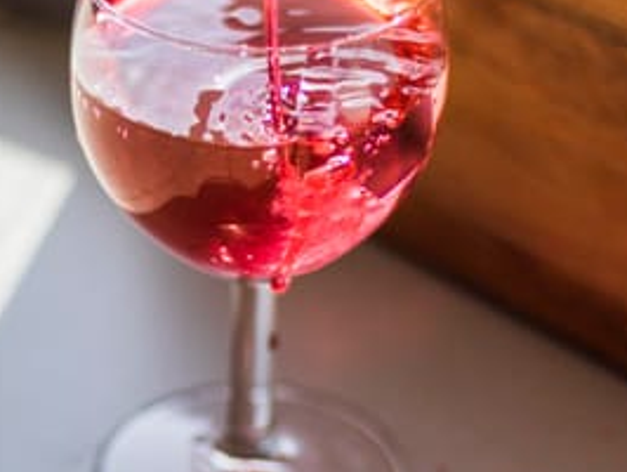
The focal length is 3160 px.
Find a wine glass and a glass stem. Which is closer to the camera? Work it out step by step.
Wine glass: pixel (255, 197), depth ~ 61.2 cm
Glass stem: pixel (251, 371), depth ~ 68.0 cm
Depths: 61.2 < 68.0
Closer to the camera: wine glass
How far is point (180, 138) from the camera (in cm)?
60.9
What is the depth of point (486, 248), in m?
0.72
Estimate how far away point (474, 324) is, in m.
0.72
